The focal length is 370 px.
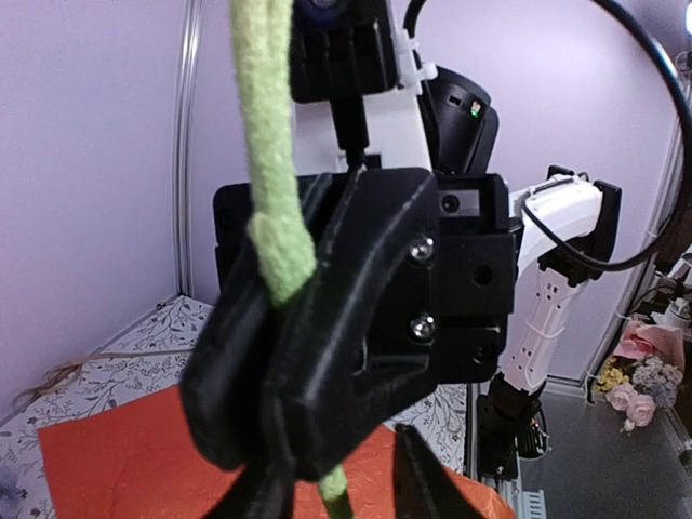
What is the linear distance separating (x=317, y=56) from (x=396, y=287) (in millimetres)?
74

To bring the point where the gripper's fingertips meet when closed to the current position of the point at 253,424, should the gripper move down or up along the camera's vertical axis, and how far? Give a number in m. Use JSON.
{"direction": "up", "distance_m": 0.023}

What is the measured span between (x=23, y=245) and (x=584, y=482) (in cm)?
100.5

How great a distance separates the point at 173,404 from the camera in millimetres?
538

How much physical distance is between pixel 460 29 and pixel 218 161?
1.866 ft

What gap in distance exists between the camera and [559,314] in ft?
1.34

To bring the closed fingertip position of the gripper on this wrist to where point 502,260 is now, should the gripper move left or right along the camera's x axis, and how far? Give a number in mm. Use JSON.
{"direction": "right", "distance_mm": 52}

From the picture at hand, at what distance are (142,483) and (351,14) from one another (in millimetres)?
559

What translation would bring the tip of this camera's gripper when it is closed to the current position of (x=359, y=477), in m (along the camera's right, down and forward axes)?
(0.024, 0.274, 0.379)

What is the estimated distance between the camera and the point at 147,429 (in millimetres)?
478

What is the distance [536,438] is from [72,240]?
0.91 metres

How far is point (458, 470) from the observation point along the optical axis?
78 millimetres

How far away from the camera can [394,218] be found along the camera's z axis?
7.3 centimetres

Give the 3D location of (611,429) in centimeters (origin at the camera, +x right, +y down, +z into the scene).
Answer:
(55.3, 36.1, 56.1)

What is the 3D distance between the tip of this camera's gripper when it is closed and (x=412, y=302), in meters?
0.04

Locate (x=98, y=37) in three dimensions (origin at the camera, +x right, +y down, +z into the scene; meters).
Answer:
(-0.425, -0.379, 0.468)

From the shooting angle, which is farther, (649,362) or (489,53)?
(649,362)

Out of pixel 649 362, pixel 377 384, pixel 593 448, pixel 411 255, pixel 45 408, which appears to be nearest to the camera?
pixel 377 384

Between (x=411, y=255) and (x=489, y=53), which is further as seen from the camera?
(x=489, y=53)

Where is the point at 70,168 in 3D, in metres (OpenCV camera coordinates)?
(-0.467, -0.148, 0.503)

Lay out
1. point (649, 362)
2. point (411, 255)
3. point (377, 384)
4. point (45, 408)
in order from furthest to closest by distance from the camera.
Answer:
point (649, 362), point (45, 408), point (411, 255), point (377, 384)

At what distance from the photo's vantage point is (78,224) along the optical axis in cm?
54.8

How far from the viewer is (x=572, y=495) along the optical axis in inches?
16.89

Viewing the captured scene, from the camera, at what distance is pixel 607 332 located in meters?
0.65

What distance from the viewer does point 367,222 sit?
0.239ft

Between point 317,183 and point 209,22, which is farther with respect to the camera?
point 209,22

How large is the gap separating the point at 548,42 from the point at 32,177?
35.13 inches
